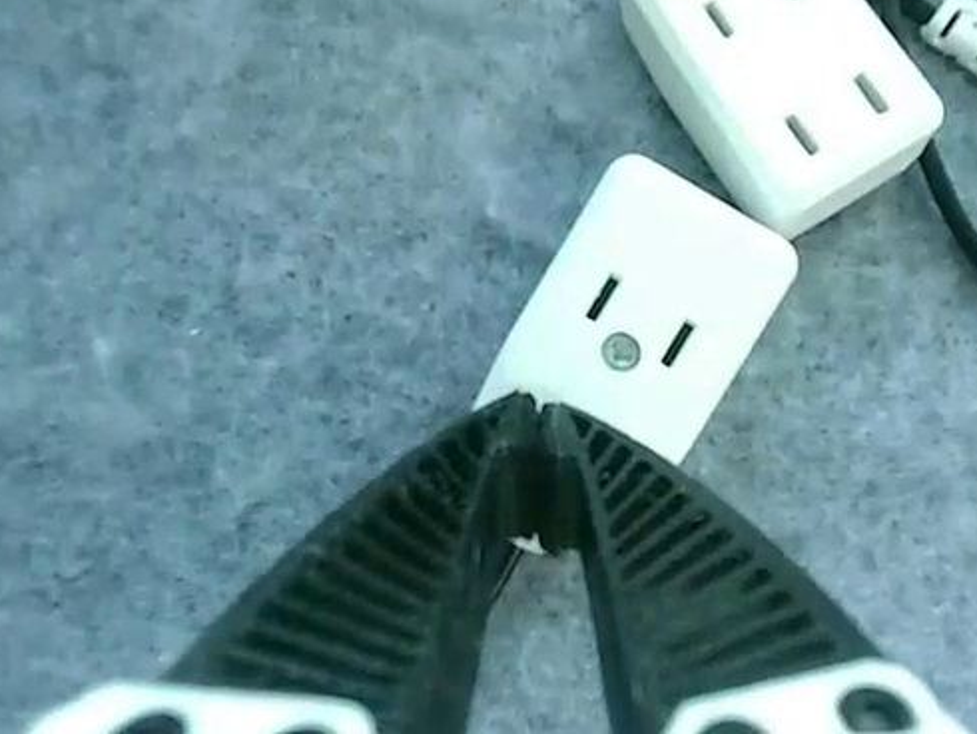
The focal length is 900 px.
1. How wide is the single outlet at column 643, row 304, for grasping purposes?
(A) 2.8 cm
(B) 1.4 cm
A
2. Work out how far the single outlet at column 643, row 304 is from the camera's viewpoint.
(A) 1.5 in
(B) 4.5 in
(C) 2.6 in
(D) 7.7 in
B
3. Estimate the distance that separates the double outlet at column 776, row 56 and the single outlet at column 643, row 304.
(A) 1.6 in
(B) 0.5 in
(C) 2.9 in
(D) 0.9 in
A
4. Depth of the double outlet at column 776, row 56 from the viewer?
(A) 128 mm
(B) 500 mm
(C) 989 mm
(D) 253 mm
A
